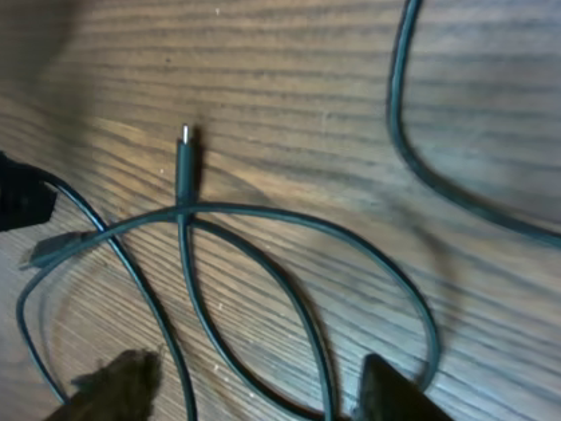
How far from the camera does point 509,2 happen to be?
0.126 m

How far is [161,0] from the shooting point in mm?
181

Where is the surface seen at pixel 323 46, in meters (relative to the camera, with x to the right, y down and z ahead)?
(0.015, -0.057, 0.153)

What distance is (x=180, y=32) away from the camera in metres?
0.179

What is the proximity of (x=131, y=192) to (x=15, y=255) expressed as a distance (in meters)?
0.113

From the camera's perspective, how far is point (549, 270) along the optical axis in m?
0.132

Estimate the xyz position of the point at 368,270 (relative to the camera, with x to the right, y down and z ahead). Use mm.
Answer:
(31, 21, 157)

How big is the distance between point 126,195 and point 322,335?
0.113 metres

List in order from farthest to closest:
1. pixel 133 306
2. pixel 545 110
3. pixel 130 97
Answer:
pixel 133 306
pixel 130 97
pixel 545 110

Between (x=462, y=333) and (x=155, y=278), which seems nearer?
(x=462, y=333)

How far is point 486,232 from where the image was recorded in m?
0.138

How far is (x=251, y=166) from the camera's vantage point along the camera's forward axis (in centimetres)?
17.3

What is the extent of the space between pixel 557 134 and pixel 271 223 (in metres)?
0.098

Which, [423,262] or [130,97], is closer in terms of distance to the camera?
[423,262]

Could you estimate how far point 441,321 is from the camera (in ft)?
0.487

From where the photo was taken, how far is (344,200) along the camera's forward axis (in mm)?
158

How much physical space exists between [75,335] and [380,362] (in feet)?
0.702

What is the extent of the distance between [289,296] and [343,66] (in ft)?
0.289

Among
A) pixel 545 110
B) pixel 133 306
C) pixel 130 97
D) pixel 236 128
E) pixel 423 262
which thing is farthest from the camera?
pixel 133 306

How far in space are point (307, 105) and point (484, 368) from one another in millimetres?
107

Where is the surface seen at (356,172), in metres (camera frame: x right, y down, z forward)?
(0.027, -0.013, 0.154)

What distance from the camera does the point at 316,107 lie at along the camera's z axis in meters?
0.157

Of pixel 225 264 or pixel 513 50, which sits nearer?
pixel 513 50
